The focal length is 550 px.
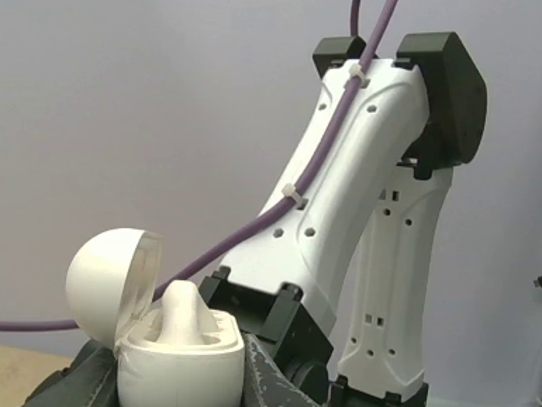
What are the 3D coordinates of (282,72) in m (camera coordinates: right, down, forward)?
(0.013, -0.175, 0.768)

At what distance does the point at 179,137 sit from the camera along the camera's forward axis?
797 millimetres

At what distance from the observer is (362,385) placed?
470 millimetres

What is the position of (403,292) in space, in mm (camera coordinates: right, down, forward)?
(106, 72, 450)

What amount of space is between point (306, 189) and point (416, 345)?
21.9cm

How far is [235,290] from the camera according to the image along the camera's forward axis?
30.5cm

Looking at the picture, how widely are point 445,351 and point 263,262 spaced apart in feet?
1.836

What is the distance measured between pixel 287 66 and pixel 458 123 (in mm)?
403

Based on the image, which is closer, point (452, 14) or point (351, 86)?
point (351, 86)

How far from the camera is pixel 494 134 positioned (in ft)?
2.430

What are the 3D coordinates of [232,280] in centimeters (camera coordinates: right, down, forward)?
(-2.2, 4.4, 30.7)

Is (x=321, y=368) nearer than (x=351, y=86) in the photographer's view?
Yes

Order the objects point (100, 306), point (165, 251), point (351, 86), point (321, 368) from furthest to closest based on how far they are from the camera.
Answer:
point (165, 251)
point (351, 86)
point (321, 368)
point (100, 306)

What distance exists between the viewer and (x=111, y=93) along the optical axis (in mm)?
805

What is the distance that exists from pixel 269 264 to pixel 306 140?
9.1 cm

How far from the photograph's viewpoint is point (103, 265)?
11.7cm

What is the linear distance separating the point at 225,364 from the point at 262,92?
2.251 feet

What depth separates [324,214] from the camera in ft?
1.043

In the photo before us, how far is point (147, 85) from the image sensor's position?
797 mm

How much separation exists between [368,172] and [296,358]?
0.416ft

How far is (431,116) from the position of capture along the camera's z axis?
397mm

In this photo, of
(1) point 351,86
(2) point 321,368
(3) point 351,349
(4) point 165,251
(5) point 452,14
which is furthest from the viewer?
(4) point 165,251

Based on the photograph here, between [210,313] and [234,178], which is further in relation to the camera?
[234,178]
